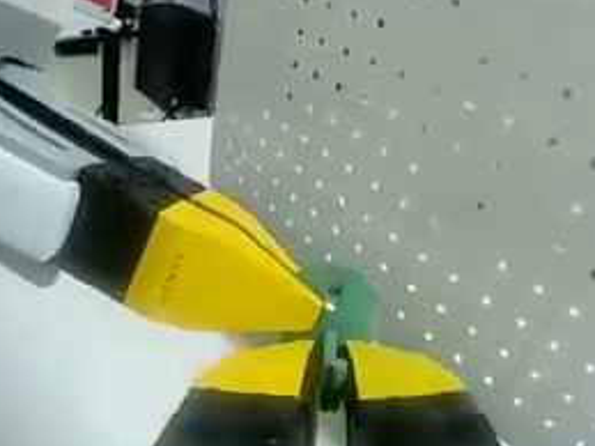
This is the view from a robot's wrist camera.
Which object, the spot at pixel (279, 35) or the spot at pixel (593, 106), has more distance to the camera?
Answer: The spot at pixel (279, 35)
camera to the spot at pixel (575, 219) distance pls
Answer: About 0.217 m
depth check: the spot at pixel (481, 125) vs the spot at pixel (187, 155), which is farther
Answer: The spot at pixel (187, 155)
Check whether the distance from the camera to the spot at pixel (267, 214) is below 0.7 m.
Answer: Yes
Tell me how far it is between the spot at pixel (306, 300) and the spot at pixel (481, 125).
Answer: About 0.172 m
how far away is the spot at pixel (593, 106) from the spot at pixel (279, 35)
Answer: About 0.251 m
